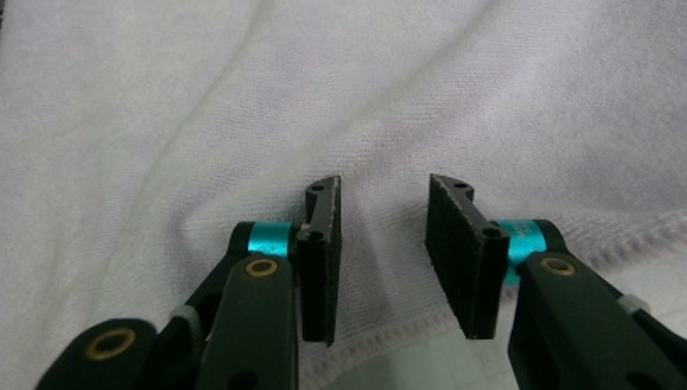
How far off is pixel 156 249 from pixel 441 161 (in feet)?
0.318

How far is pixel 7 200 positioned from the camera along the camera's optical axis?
0.496 ft

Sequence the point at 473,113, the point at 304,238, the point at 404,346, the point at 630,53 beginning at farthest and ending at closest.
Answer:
the point at 630,53 > the point at 473,113 > the point at 404,346 > the point at 304,238

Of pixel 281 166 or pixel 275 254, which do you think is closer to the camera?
pixel 275 254

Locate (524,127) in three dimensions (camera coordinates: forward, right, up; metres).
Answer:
(0.127, 0.063, 0.024)

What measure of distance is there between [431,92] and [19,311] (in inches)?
6.72

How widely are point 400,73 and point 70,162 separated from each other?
146 mm

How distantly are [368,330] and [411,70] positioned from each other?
0.100m

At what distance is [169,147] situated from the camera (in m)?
0.140

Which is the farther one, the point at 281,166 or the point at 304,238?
the point at 281,166

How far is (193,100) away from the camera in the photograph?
15.8 centimetres

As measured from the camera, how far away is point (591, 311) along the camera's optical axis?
0.057 m

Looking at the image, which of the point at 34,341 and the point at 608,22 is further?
the point at 608,22

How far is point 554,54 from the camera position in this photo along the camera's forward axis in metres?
0.148

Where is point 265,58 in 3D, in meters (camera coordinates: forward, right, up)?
(0.155, -0.033, 0.058)

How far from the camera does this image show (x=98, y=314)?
4.68 inches

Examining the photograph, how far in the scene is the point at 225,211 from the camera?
0.398 ft

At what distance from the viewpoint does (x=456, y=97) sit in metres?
0.124

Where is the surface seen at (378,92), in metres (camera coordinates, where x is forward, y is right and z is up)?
(0.145, 0.014, 0.041)

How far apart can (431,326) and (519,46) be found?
0.117 meters

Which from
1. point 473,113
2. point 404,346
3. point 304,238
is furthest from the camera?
point 473,113

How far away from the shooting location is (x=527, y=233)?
7.9 cm

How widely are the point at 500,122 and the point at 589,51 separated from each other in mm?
62
